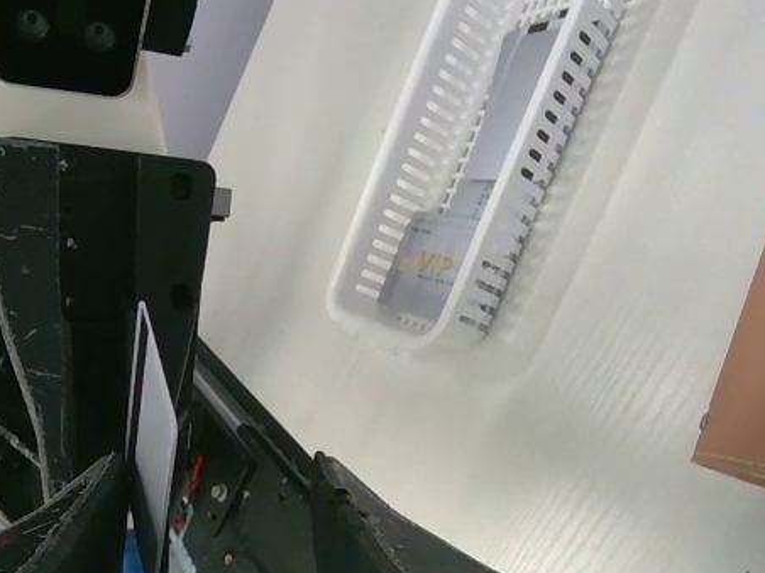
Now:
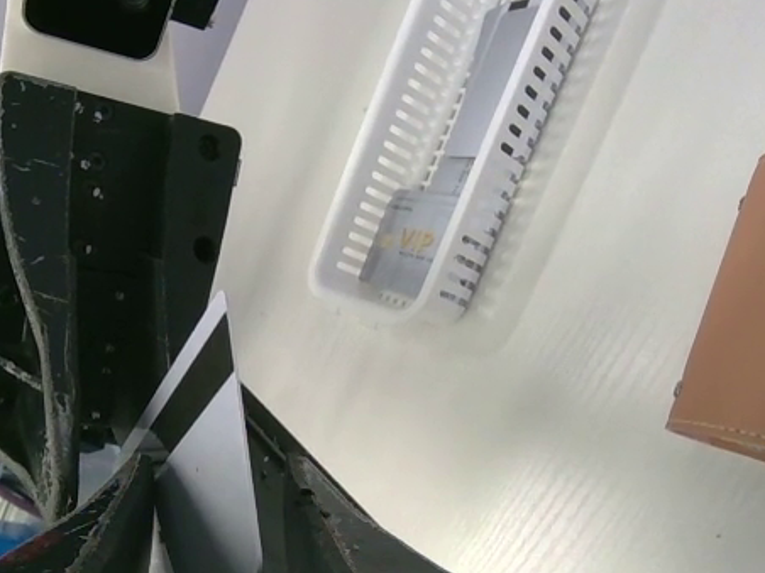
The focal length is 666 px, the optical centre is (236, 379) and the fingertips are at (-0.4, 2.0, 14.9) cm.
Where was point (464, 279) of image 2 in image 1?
[484, 304]
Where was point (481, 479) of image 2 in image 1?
[503, 506]
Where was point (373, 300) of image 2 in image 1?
[391, 323]
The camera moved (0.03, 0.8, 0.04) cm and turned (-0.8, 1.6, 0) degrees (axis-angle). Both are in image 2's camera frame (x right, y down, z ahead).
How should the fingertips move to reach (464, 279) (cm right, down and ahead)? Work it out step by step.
In image 1: (484, 304)
Lens distortion: small
With the camera's turn undone = (484, 304) rotated by (0.8, -1.6, 0) degrees = (463, 295)
Parallax in y = 295 - 279 = 16 px
Pixels from centre = 295 - 379 = -84 px
Depth = (focal length · move down - pixels from centre · move ahead) / parallax = (666 · 0.8 - (-84) · 0.04) / 16 = (532.8 - (-3.36)) / 16 = 536.16 / 16 = 33.5 cm
Right of the camera = (x - centre x) · depth / focal length = (464 - 236) · 33.5 / 666 = 11.5 cm
Down from the camera = (y - centre y) · depth / focal length = (279 - 379) · 33.5 / 666 = -5.0 cm
From the fingertips = (right, down, depth) - fingertips = (11.5, -5.0, 33.5) - (-0.4, 2.0, 14.9) = (11.9, -7.0, 18.6) cm
Between the fingers? no
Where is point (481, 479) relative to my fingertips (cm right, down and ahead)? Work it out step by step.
In image 1: (503, 506)
Lens distortion: small
With the camera's turn undone = (503, 506) rotated by (0.8, -1.6, 0) degrees = (481, 495)
Parallax in y = 495 - 479 = 16 px
Pixels from centre = 495 - 379 = 116 px
Depth = (focal length · move down - pixels from centre · move ahead) / parallax = (666 · 0.8 - 116 · 0.04) / 16 = (532.8 - 4.64) / 16 = 528.16 / 16 = 33.0 cm
Right of the camera = (x - centre x) · depth / focal length = (481 - 236) · 33.0 / 666 = 12.1 cm
Down from the camera = (y - centre y) · depth / focal length = (479 - 379) · 33.0 / 666 = 5.0 cm
From the fingertips = (right, down, depth) - fingertips = (12.1, 5.0, 33.0) - (-0.4, 2.0, 14.9) = (12.5, 3.0, 18.1) cm
Between the fingers? no
